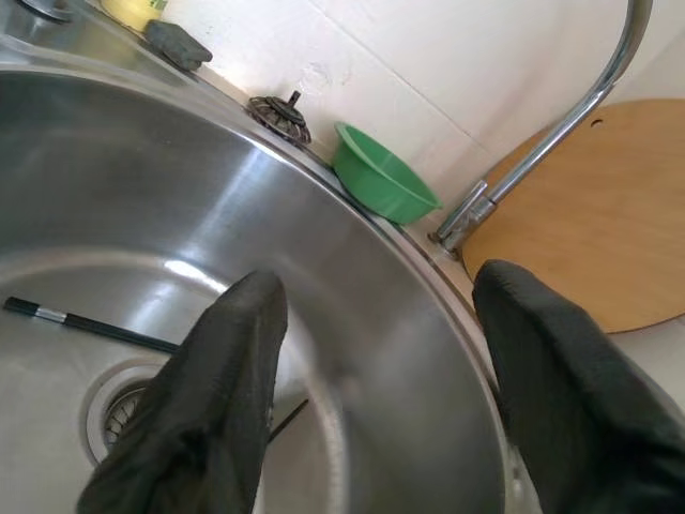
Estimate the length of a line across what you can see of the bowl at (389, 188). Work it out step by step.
Physical size ≈ 11.4 cm
Edges: (339, 146), (422, 216)
Apparent size = sqrt((422 - 339)^2 + (216 - 146)^2) = 109 px
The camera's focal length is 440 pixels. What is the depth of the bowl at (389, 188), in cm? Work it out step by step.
Distance from the camera = focal length * physical size / apparent size = 440 * 11.4 / 109 = 46.0 cm
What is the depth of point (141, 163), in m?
0.34
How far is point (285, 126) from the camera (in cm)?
45.0
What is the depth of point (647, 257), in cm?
38.7
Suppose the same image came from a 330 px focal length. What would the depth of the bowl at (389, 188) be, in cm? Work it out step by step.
Distance from the camera = focal length * physical size / apparent size = 330 * 11.4 / 109 = 34.5 cm
